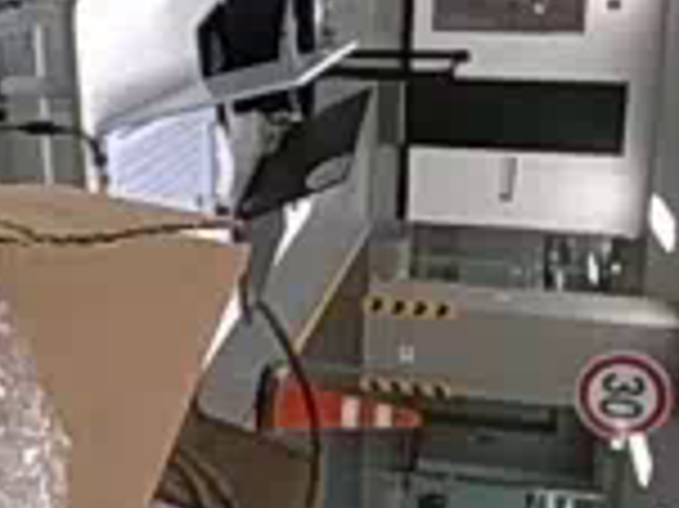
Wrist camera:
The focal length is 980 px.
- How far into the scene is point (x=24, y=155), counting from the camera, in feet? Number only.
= 7.5
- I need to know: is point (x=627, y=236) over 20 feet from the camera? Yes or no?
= Yes.
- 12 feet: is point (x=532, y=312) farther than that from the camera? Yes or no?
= Yes.
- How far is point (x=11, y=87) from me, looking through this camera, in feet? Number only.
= 3.8
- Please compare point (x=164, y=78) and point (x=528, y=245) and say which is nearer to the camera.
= point (x=164, y=78)
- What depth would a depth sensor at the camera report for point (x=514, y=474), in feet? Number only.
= 36.4
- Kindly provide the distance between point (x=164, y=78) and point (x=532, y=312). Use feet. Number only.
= 22.5
